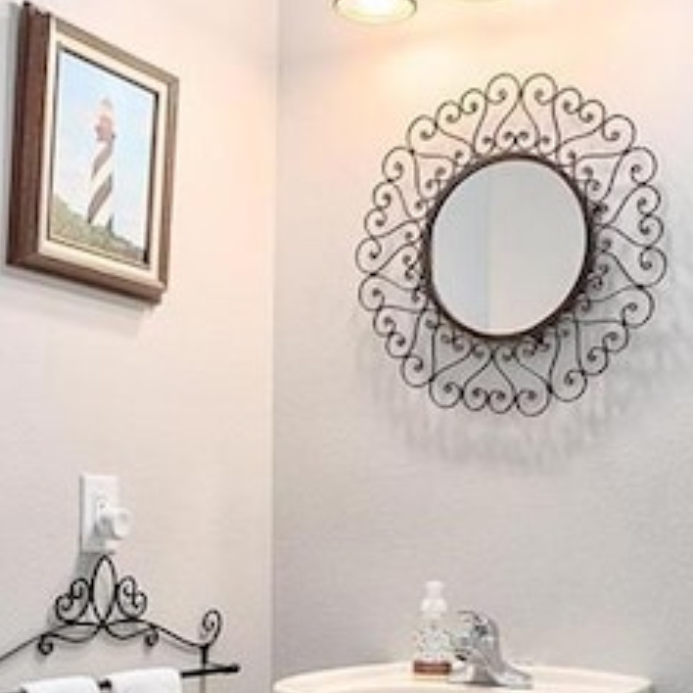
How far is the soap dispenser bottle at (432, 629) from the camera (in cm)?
228.5
